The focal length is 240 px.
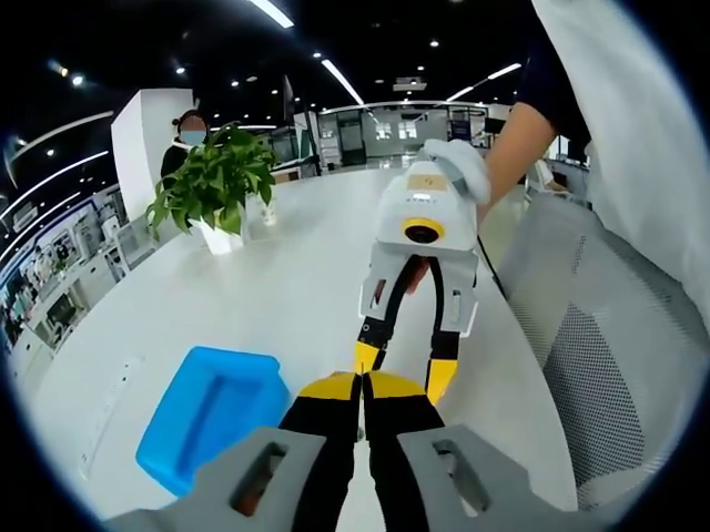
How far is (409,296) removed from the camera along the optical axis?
1.095 feet

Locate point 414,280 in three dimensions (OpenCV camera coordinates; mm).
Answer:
(51, 13, 215)

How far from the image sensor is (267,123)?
438.2 centimetres

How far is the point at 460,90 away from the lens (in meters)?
4.103

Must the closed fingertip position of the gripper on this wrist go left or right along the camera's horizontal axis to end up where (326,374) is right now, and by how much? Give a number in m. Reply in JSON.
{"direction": "left", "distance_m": 0.039}

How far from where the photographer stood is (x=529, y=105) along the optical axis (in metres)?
0.172

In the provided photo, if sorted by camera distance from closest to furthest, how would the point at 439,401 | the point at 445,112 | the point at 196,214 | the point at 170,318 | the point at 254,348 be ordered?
the point at 439,401
the point at 254,348
the point at 170,318
the point at 196,214
the point at 445,112

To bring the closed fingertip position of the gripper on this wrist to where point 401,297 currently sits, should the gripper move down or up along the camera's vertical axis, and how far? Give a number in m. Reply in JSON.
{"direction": "up", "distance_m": 0.033}

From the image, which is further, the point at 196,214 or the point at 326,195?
the point at 326,195

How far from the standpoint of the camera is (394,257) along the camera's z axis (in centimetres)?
19.3

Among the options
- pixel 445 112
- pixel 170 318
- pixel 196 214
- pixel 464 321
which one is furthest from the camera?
pixel 445 112

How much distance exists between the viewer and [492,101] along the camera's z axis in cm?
416.6

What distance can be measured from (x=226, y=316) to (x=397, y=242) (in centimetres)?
31.6

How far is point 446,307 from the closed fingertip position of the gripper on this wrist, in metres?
0.087

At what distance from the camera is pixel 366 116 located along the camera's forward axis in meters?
4.704

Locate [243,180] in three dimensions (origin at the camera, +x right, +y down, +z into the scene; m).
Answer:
(-0.278, -0.208, 0.485)

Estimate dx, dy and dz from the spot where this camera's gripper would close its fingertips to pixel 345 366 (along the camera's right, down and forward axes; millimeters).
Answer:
(-19, 52, 127)

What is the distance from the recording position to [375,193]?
91.9 centimetres

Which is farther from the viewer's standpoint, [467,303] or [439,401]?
[439,401]

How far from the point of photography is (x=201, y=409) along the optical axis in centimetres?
18.3

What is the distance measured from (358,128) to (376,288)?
18.660 feet

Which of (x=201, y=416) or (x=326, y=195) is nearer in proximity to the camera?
(x=201, y=416)

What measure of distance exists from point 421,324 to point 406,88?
5.844 m

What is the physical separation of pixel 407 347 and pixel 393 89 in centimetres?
586.9

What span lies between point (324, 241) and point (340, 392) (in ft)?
1.586

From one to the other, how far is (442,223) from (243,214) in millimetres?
550

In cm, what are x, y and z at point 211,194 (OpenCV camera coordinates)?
(-34.5, -16.8, 44.8)
